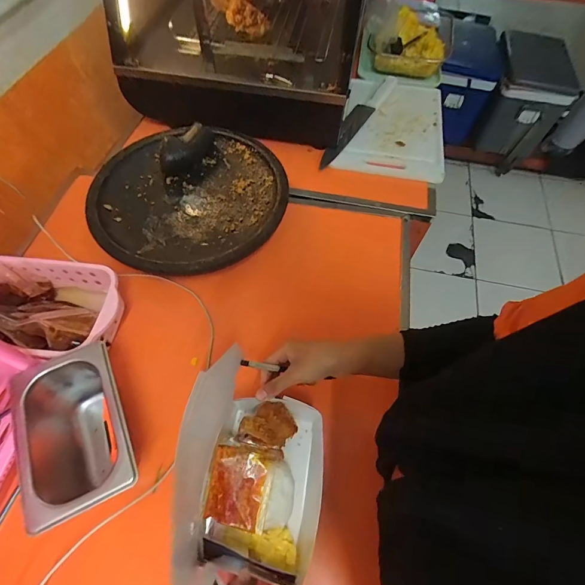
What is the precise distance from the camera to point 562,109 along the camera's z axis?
161.3cm

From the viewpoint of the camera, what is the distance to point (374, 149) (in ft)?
2.466

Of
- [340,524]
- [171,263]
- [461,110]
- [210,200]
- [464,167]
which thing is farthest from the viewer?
[464,167]

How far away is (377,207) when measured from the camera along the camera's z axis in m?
0.679

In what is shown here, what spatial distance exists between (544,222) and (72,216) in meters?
2.007

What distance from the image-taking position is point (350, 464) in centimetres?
45.8

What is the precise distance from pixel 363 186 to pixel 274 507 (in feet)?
2.021

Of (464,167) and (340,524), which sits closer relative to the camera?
(340,524)

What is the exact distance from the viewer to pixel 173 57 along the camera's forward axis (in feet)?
2.240

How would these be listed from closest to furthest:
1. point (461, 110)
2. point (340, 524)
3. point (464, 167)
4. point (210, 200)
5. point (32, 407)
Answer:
point (32, 407) < point (340, 524) < point (210, 200) < point (461, 110) < point (464, 167)

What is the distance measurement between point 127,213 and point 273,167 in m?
0.277

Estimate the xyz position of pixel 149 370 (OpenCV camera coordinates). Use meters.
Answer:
(-0.254, 0.139, 0.620)

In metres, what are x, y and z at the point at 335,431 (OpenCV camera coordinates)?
(0.057, 0.184, 0.462)

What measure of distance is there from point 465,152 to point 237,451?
6.448 ft

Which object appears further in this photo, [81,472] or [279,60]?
[279,60]

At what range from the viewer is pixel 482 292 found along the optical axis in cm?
159.7

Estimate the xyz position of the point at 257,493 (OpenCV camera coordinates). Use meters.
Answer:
(-0.040, 0.229, 0.398)

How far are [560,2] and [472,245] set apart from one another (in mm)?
1040

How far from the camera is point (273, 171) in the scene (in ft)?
2.155

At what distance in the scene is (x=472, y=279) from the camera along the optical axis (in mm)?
1589

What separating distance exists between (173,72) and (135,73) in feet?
0.262

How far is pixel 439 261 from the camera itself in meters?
1.644

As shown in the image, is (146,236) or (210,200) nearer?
(146,236)
